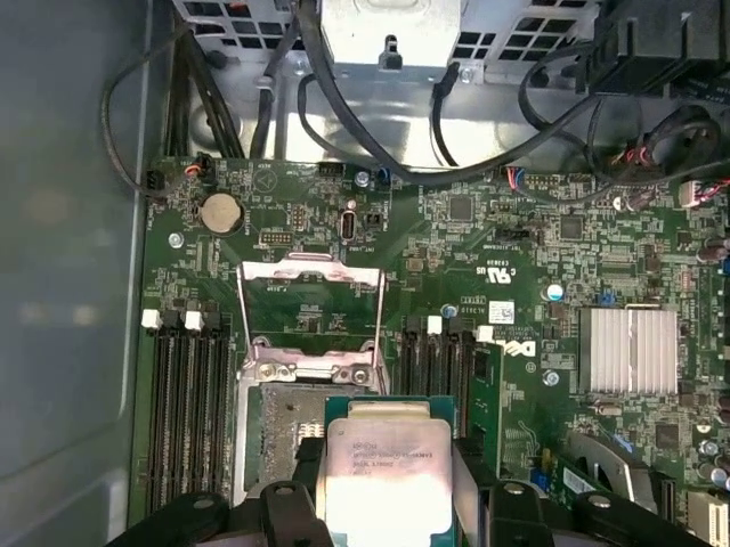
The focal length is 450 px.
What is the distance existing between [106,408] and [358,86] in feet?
0.683

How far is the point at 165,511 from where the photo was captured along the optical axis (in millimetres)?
100

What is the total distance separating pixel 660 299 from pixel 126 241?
0.891 feet

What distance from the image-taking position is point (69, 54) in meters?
0.168

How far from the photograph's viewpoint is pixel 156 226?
232mm

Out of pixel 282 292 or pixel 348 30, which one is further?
pixel 282 292

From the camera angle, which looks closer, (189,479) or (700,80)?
(700,80)

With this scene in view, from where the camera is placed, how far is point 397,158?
0.249 meters

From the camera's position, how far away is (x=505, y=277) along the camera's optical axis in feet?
0.764

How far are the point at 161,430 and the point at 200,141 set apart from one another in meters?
0.154

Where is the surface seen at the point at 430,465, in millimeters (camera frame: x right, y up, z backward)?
(23, -63, -153)

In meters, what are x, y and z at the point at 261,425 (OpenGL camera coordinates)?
(-0.050, -0.073, -0.225)

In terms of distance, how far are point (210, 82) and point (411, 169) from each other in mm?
118

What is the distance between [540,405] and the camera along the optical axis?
0.229m

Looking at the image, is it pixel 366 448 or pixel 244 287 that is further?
pixel 244 287

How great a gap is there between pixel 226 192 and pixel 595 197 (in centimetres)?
19.1

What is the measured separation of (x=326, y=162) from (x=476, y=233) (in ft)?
0.279

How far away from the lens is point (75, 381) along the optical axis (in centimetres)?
18.2

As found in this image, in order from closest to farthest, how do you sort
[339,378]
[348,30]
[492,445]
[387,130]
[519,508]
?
[519,508] → [348,30] → [492,445] → [339,378] → [387,130]

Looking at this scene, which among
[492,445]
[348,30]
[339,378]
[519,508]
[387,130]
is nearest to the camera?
[519,508]

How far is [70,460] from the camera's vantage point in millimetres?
182

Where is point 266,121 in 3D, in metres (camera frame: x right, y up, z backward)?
(-0.053, 0.087, -0.250)

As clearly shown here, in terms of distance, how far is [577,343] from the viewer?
231mm
